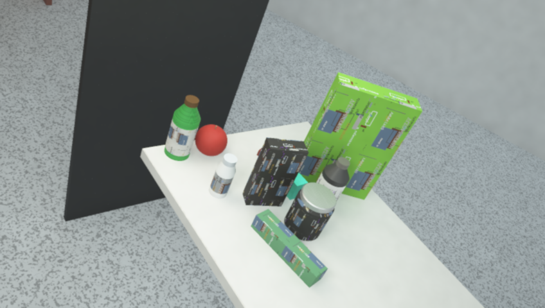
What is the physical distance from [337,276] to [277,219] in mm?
174

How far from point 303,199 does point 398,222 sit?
0.344m

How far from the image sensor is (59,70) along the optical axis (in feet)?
7.503

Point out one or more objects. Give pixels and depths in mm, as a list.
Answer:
- jar (310, 211): 1010 mm
- bottle (183, 129): 1066 mm
- box (288, 248): 982 mm

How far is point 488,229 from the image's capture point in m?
2.502

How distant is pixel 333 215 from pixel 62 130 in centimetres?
133.4

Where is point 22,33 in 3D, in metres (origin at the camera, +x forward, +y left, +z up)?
(2.410, 1.251, 0.606)

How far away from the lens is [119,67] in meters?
1.357

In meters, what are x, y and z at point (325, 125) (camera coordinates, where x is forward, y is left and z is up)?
(1.108, -0.122, 0.066)

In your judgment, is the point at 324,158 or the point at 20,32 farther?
the point at 20,32

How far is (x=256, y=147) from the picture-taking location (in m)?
1.266

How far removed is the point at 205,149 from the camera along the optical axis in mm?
1134

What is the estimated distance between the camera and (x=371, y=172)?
1193 millimetres

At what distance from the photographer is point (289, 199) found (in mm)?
1153

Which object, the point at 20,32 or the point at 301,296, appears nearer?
the point at 301,296

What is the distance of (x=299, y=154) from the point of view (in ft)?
3.348

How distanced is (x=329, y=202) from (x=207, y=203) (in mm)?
264

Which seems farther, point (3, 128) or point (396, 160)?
point (396, 160)
